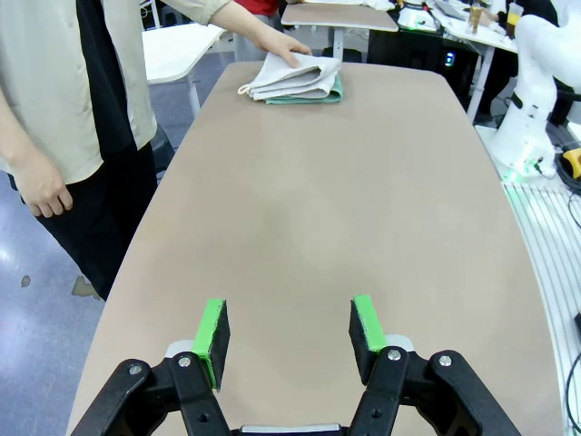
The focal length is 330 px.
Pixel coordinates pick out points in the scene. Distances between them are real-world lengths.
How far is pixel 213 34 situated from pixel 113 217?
819 mm

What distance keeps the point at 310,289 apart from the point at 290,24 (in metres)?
1.476

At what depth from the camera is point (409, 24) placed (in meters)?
1.480

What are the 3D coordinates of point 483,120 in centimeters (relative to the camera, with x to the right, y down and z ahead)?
(154.7, -82.8, 221.6)

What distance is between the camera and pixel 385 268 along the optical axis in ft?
1.342

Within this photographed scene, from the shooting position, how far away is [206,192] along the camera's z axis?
0.509 metres

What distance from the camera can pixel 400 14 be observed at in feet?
4.962

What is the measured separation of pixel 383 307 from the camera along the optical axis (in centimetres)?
37.4

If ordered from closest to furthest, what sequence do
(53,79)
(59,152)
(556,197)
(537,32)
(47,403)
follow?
1. (53,79)
2. (59,152)
3. (537,32)
4. (556,197)
5. (47,403)

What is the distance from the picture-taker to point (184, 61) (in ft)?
2.979

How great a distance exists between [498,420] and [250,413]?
0.295 meters

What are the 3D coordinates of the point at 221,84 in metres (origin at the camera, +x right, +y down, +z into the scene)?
(-0.167, -0.347, 0.760)

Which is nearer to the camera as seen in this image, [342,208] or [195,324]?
[195,324]

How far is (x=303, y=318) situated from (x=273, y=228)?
140 millimetres

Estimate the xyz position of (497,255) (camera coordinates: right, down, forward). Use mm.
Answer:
(303, 45, 411)

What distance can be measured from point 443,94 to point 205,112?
567 millimetres

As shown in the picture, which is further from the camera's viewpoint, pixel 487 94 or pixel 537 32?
pixel 487 94

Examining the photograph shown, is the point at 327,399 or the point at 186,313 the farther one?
the point at 186,313

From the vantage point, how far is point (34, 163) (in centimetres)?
39.6

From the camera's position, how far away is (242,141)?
0.592 m

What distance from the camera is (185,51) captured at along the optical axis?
0.972 m

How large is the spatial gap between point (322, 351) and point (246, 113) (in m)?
0.503

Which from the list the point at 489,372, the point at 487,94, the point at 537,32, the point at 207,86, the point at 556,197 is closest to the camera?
the point at 489,372
